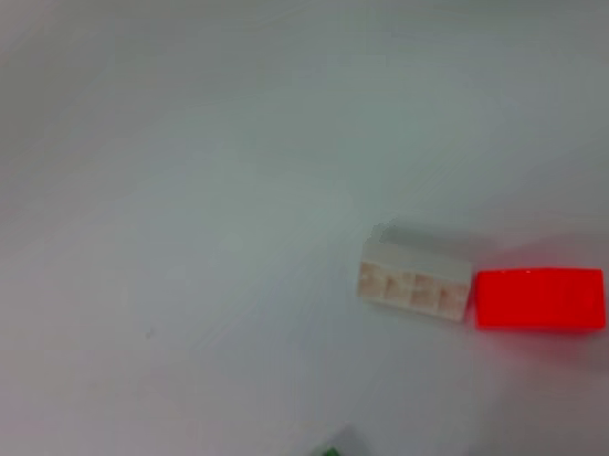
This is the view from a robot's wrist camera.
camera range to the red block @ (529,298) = 7.2in
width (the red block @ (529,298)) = 0.6in
